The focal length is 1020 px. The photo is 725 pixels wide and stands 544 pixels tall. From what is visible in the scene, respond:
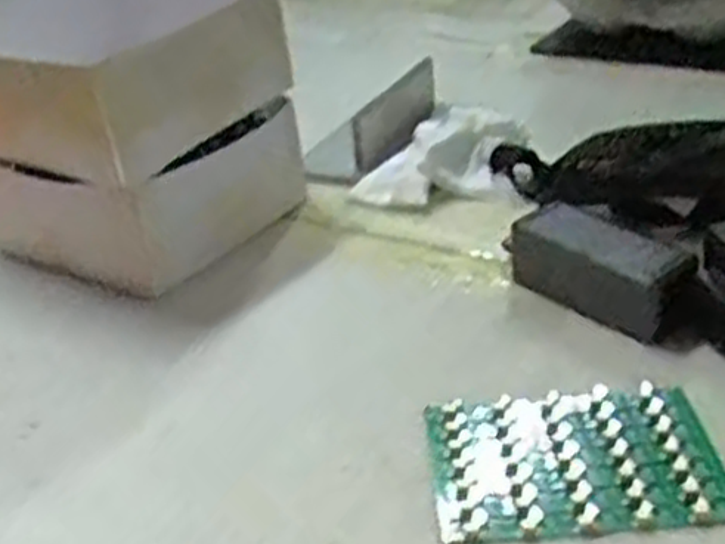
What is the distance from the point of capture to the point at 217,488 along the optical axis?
526 millimetres

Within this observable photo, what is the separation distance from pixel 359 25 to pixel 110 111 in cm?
75.9

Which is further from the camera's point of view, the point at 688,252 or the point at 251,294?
the point at 251,294

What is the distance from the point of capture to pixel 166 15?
3.198 feet

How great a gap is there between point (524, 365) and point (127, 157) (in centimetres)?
30.4

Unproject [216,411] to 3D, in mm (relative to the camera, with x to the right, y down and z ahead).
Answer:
(-85, 82, 597)

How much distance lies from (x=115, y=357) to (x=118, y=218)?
10.9 centimetres

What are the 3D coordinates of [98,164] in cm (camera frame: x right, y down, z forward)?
(-18.4, -7.4, 71.1)

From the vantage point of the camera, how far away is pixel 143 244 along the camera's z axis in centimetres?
73.5

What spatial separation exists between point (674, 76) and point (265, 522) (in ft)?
2.463

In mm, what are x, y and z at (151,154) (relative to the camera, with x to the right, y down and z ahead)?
(-149, -83, 720)

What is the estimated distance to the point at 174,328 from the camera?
28.07 inches

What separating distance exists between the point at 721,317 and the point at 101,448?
385 mm

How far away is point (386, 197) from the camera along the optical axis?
2.796ft

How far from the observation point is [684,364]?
0.643 meters

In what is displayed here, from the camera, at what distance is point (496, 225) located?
808mm

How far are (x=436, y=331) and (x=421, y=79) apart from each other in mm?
350

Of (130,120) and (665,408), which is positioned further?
(130,120)

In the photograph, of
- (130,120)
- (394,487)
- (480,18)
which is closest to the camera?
(394,487)

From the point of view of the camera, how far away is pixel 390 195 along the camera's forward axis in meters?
0.852

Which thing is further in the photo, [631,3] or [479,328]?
[631,3]

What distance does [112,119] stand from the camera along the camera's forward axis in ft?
2.244

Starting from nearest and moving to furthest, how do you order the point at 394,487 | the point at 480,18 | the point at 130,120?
the point at 394,487
the point at 130,120
the point at 480,18
